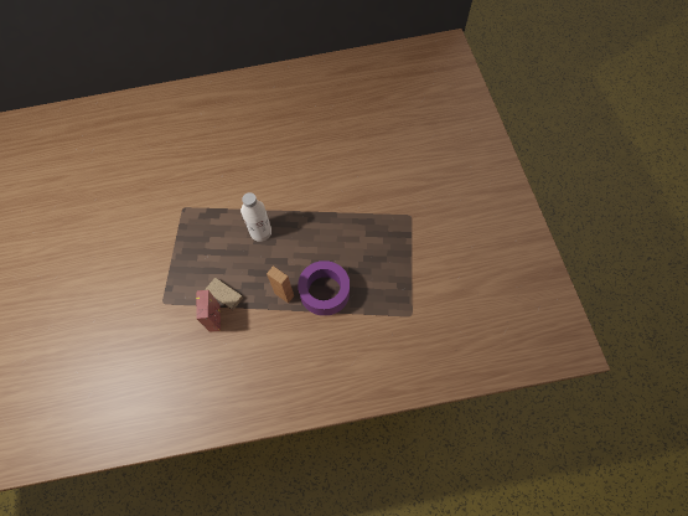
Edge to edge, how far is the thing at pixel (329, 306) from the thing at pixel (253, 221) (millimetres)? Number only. 142
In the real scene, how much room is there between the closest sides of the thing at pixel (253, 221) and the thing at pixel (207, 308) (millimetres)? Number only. 182
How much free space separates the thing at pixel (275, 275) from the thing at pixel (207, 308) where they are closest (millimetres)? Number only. 129
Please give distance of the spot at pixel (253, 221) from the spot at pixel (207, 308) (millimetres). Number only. 223
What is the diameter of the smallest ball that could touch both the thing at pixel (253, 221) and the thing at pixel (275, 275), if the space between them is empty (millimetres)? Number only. 130
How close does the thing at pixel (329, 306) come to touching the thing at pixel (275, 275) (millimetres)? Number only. 14
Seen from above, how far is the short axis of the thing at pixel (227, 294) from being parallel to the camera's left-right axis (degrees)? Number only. 55
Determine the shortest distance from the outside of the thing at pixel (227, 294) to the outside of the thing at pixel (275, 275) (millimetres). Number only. 74
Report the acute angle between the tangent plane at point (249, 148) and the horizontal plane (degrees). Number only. 0
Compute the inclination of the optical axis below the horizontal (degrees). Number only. 65
